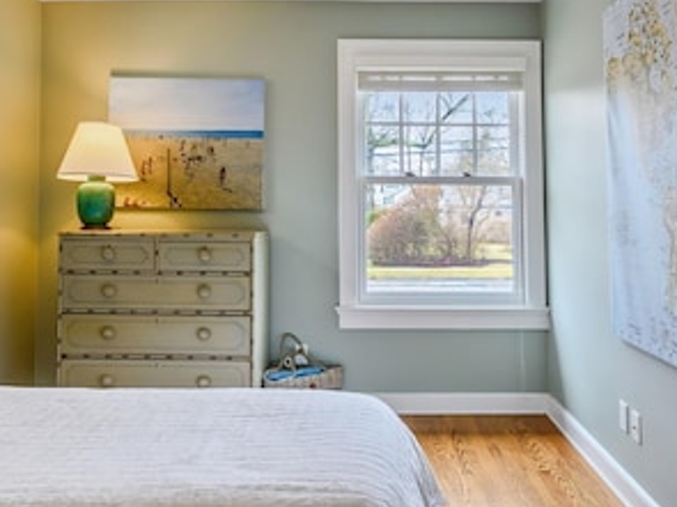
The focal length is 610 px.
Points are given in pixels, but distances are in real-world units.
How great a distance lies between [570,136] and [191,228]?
206cm

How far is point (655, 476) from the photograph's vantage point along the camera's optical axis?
2400 millimetres

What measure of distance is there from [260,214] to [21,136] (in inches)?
54.4

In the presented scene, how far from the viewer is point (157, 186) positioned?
11.2 feet

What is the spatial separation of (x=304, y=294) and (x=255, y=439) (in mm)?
2115

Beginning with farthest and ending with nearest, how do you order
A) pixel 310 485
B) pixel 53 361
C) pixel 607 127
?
1. pixel 53 361
2. pixel 607 127
3. pixel 310 485

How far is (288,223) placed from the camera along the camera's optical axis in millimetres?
3551

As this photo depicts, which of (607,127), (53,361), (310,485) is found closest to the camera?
(310,485)

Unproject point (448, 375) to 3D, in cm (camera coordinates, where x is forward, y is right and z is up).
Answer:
(363, 62, -72)

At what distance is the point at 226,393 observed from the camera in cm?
184

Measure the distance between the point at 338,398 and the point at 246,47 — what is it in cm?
238

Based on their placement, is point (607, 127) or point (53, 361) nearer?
point (607, 127)

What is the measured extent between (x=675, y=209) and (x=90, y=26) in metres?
3.05

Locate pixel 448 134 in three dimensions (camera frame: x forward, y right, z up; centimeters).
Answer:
(370, 61, 68)

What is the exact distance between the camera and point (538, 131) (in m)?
3.69

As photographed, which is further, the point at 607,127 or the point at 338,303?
the point at 338,303

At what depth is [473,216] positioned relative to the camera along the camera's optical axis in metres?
3.70

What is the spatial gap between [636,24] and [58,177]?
2817 mm

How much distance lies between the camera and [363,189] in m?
3.63

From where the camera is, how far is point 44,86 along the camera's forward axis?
341cm

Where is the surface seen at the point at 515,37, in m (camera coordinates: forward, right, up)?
(3.70, 0.97, 1.21)

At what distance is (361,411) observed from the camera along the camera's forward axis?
1.73m

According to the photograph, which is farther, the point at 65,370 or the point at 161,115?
the point at 161,115
